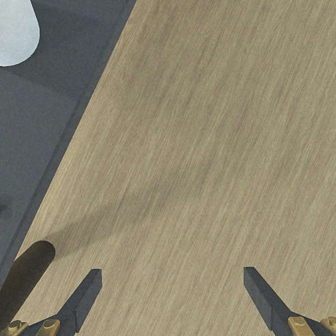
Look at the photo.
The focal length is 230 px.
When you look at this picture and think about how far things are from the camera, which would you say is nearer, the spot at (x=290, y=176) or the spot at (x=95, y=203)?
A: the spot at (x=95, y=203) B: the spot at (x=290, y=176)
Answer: A
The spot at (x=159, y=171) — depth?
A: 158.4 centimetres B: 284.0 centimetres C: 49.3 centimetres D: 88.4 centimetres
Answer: D
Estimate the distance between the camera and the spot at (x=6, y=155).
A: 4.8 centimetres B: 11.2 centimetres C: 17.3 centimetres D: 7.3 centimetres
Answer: C
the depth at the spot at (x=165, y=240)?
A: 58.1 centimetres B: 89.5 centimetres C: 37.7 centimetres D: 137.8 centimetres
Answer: B
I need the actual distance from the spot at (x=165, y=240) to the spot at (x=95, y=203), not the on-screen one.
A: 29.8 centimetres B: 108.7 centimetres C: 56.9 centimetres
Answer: A
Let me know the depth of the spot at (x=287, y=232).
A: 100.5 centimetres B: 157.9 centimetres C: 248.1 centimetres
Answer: A
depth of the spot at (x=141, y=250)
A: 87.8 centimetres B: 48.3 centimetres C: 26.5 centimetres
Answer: A
